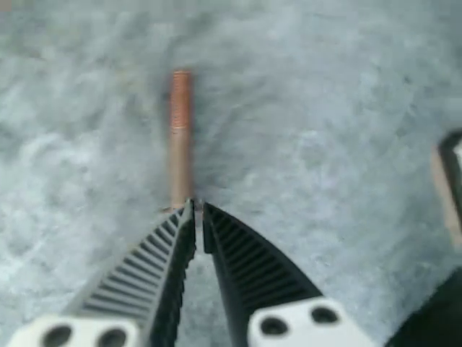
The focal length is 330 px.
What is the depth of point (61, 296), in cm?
17.1
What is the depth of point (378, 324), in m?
0.168
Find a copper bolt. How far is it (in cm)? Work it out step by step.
Pixel: (179, 137)
Edges: (169, 140), (191, 140)
Size in pixels = 191 - 169 = 22 px
True size ≈ 1.0 cm
Depth = focal length × true size / size in pixels = 330 × 1.0 / 22 = 15.0 cm
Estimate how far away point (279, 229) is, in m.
0.160
